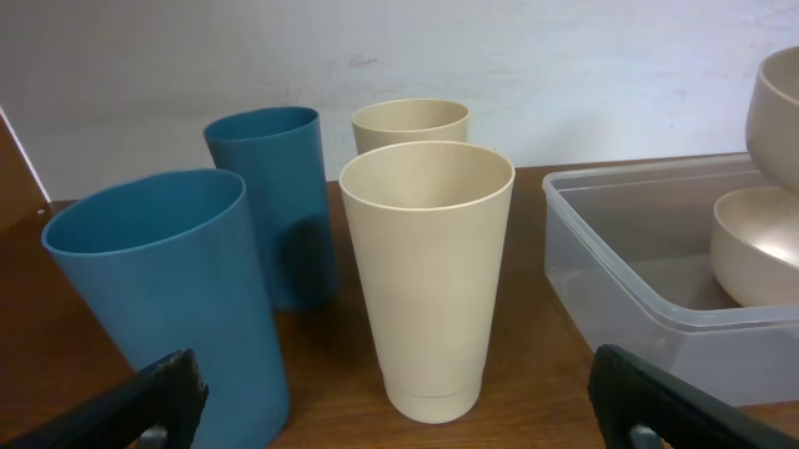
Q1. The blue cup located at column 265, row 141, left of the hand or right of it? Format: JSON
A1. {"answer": "left"}

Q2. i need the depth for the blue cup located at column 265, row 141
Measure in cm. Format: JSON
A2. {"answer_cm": 28.2}

